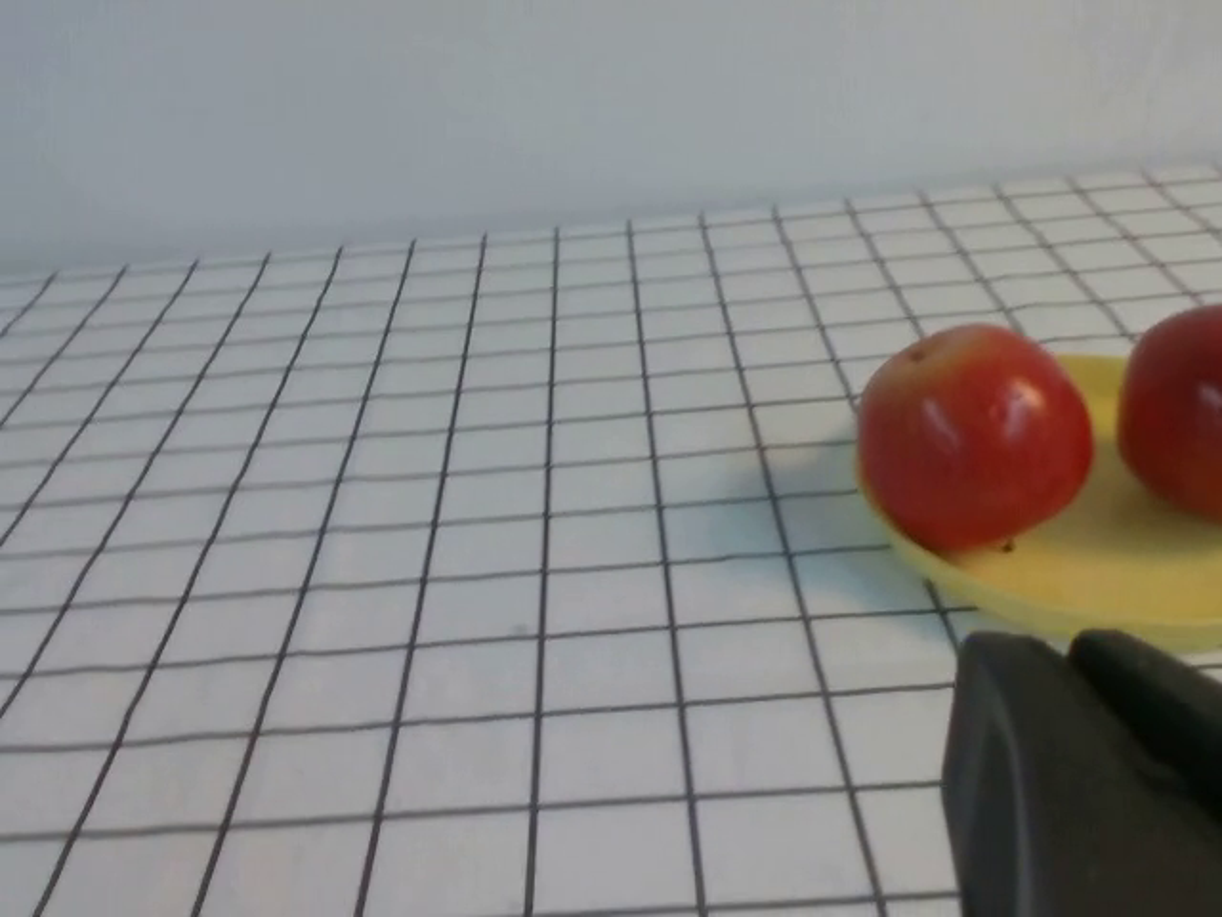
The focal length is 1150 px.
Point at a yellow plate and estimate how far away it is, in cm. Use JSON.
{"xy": [1117, 558], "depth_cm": 42.0}
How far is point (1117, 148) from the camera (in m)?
0.760
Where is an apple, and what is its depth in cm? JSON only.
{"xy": [974, 421], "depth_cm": 38.7}
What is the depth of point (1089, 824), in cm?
7.9
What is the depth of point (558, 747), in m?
0.371
